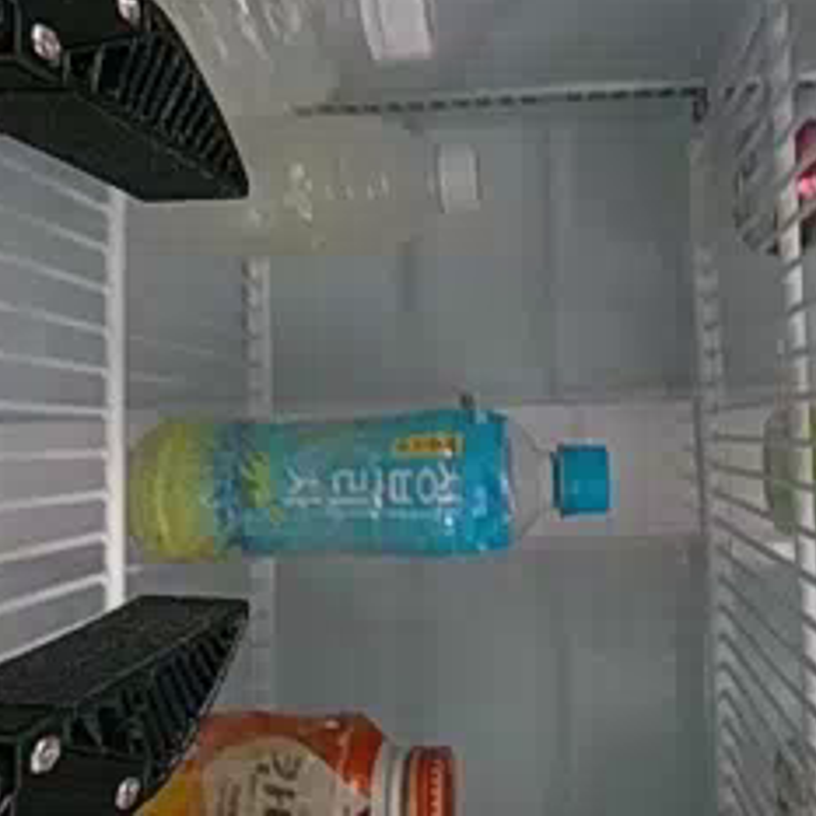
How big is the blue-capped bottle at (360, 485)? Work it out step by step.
True size ~ 20.1 cm
Endpoints: (129, 497), (608, 474)
Size in pixels = sqrt((608 - 129)**2 + (497 - 474)**2) = 480 px
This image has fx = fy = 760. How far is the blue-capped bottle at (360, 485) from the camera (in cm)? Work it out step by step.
Depth = focal length * true size / size in pixels = 760 * 20.1 / 480 = 31.8 cm
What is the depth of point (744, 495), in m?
0.446
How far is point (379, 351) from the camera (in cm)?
50.2
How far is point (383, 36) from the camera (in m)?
0.213
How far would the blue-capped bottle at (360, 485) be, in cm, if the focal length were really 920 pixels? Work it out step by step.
Depth = focal length * true size / size in pixels = 920 * 20.1 / 480 = 38.5 cm
